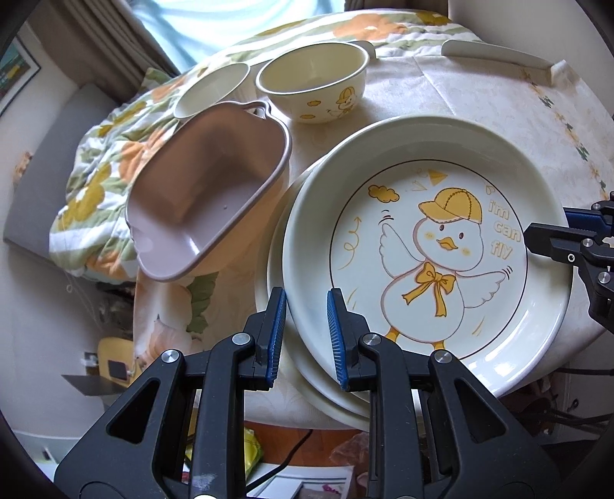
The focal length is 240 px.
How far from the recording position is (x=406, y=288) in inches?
5.01

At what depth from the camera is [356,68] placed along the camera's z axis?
0.643 ft

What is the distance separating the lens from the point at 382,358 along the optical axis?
0.07 m

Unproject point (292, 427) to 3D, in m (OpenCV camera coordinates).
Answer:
(-0.012, 0.139, 0.130)

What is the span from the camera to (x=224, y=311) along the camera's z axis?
175 millimetres

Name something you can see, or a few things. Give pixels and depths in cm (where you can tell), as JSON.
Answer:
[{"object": "duck-printed bowl", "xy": [313, 86]}, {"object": "pink rectangular dish", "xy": [207, 184], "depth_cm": 23.2}, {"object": "floral quilt", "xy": [108, 173]}, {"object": "plain white bowl", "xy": [211, 90], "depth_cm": 26.8}, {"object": "yellow-capped duck", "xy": [434, 246], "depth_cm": 13.1}]

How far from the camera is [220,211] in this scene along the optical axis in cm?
21.4

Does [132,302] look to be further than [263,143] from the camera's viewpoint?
Yes

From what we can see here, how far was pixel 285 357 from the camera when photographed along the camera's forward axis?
0.11 meters

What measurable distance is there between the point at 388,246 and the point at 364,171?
0.176ft

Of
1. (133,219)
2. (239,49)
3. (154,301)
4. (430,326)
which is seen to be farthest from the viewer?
(239,49)

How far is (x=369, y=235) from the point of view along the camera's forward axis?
14.5 cm

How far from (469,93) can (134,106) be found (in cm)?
135.5

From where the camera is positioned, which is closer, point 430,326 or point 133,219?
point 430,326

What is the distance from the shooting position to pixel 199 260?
0.12 meters

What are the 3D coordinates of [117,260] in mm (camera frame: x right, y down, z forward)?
(-569, 74, 532)

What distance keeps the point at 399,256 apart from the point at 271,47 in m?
0.99

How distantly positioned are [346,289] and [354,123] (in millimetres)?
166
